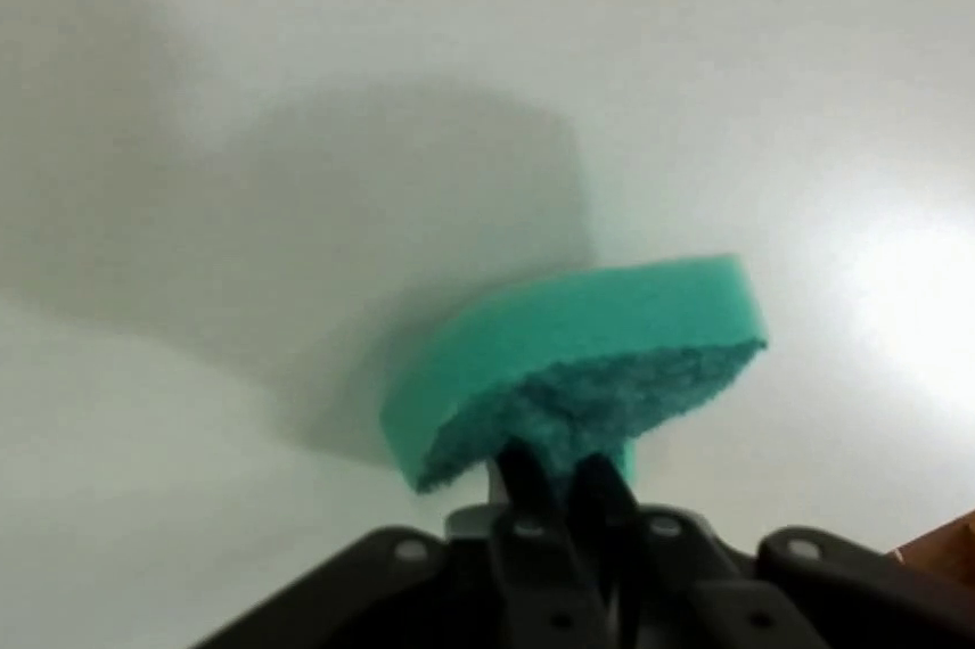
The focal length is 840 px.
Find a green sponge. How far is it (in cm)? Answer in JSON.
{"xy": [591, 318], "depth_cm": 13.3}
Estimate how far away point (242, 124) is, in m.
0.125
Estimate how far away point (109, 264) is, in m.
0.136
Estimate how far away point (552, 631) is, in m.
0.096
